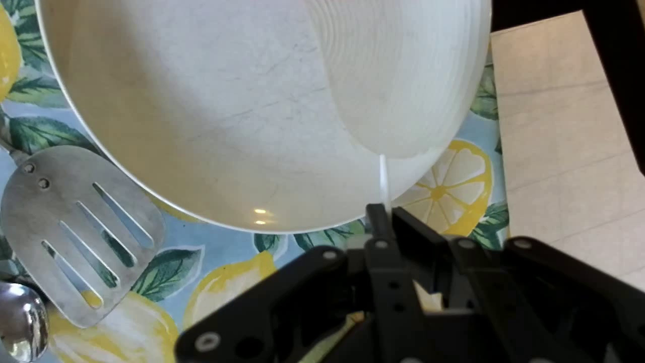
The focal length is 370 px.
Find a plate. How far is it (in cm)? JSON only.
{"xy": [227, 126], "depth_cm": 21.1}
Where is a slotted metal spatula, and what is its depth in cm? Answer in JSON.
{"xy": [83, 227], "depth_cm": 19.9}
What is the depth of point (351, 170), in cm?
22.5
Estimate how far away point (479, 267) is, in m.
0.11
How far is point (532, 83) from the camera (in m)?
1.08
